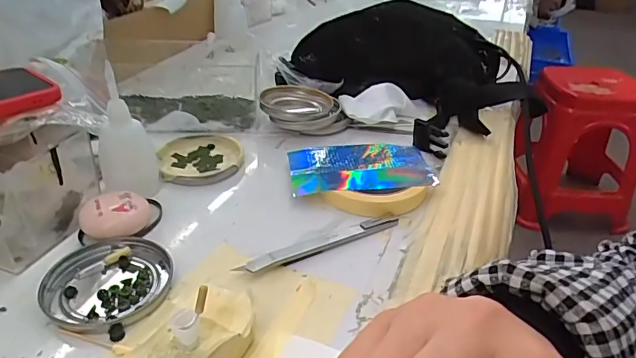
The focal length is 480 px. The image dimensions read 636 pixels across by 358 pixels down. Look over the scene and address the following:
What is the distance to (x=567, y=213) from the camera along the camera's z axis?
1.590 meters

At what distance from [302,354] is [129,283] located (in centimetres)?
12.6

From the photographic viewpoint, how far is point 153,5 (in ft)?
2.202

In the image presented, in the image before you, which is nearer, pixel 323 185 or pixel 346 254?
pixel 346 254

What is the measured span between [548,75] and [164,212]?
4.945ft

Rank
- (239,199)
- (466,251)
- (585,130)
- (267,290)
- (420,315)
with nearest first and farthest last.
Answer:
1. (420,315)
2. (267,290)
3. (466,251)
4. (239,199)
5. (585,130)

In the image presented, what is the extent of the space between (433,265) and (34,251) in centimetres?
28.0

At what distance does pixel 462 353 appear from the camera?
0.451ft

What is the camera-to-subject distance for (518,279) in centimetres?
22.1

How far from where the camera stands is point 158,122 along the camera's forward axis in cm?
50.4

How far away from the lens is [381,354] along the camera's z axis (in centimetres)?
15.3

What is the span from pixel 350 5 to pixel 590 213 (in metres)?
1.078

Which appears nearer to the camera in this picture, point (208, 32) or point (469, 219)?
point (469, 219)

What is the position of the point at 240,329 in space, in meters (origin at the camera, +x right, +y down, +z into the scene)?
(-0.040, 0.078, 0.249)

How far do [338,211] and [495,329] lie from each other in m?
0.254

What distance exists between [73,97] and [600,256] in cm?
43.5

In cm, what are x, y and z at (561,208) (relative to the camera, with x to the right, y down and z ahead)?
(81.2, 9.7, 158.8)

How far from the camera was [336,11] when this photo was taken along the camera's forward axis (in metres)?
1.237

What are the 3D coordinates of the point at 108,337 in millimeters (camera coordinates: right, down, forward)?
(-124, 93, 281)

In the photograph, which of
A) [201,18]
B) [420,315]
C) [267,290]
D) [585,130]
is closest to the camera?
[420,315]

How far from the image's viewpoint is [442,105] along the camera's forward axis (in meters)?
0.529

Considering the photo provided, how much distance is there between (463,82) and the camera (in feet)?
1.809

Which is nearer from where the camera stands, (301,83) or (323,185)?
(323,185)
